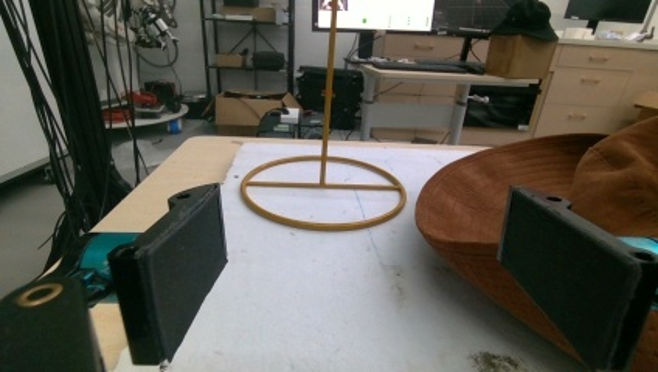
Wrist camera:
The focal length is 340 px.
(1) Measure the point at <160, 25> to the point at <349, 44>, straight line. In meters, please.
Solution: 1.54 meters
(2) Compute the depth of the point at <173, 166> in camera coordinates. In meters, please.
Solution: 0.43 meters
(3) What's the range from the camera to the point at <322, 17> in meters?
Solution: 1.63 meters
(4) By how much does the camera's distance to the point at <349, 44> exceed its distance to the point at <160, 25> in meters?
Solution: 0.46 meters
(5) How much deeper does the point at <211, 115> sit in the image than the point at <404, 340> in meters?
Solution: 2.78 meters
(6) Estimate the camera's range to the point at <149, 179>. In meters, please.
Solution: 0.39 meters
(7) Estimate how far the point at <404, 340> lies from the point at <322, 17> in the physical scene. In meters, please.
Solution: 1.72 meters
